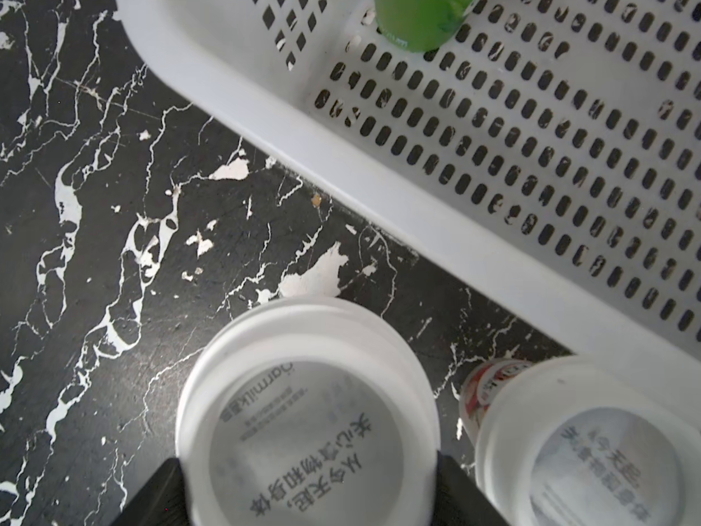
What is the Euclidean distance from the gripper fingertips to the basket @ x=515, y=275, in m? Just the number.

0.070

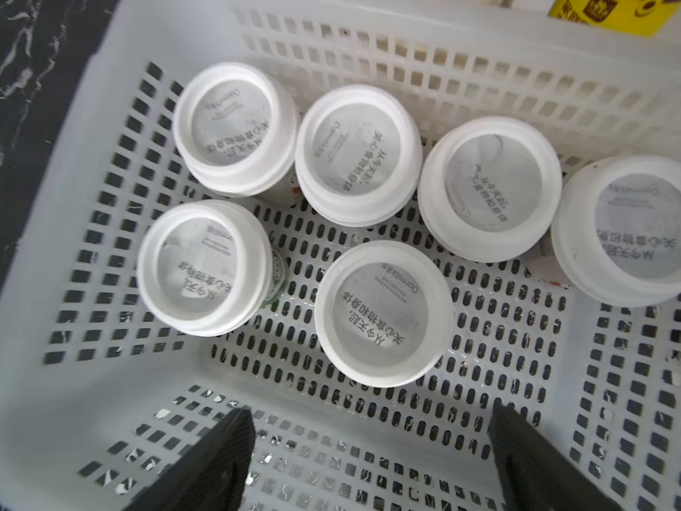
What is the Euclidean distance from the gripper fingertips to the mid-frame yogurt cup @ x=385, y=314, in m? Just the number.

0.061

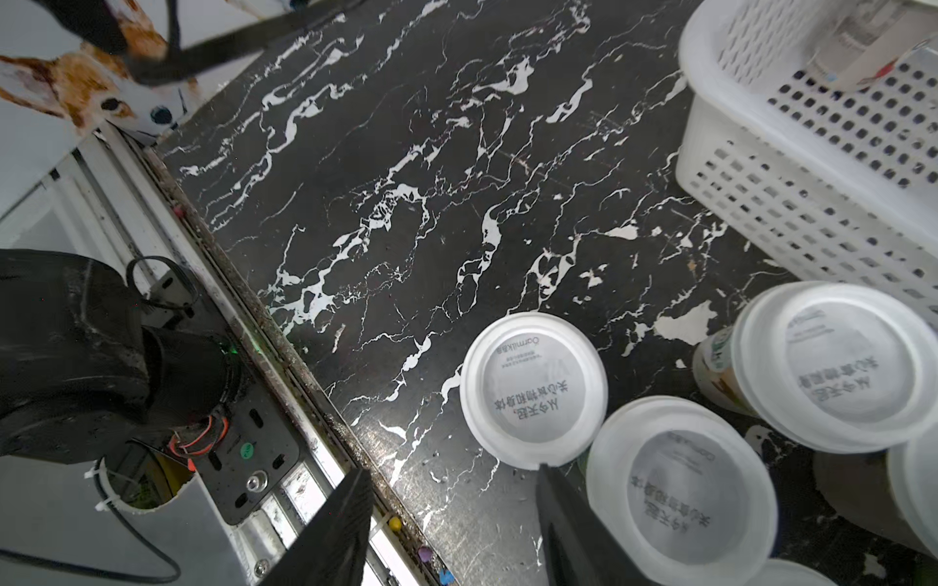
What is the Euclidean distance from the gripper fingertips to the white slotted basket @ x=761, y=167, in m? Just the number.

0.214

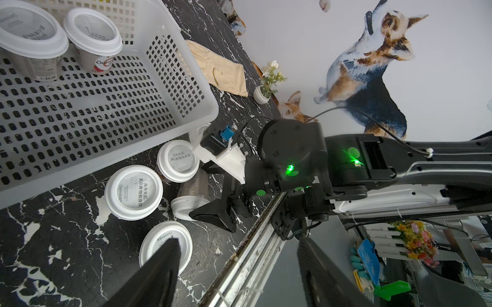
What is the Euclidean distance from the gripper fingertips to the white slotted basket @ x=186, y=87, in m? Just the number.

0.344

